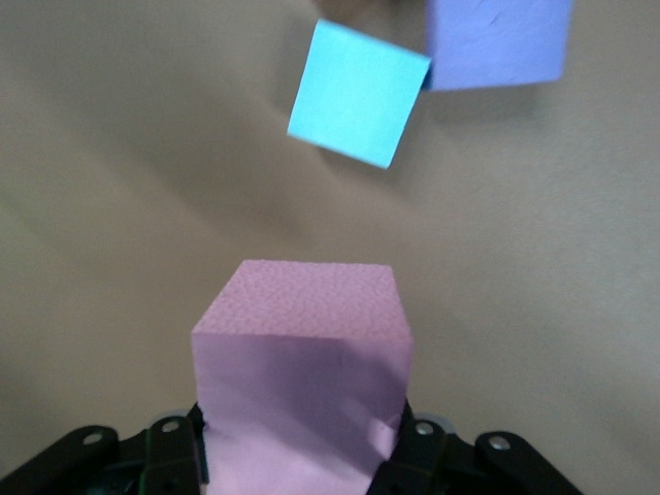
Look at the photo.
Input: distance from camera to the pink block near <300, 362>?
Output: Around 105 mm.
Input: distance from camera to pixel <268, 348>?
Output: Around 104 mm.
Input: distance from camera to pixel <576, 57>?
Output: Around 240 mm.
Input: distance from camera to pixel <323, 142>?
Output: Around 223 mm.
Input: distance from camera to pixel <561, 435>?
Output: Around 338 mm.
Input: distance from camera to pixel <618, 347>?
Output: Around 302 mm.
